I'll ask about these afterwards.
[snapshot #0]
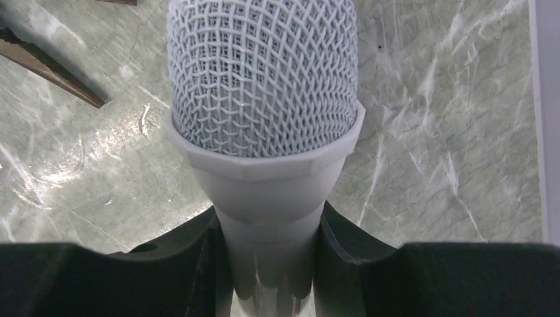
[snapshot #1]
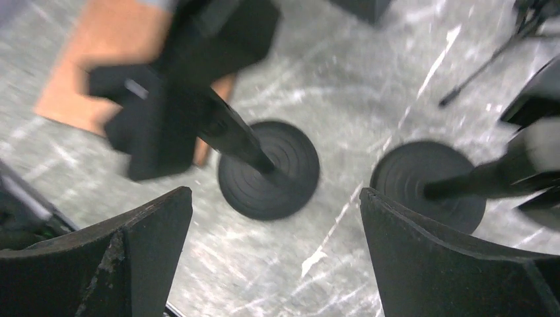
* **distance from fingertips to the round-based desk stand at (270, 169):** 0.14 m
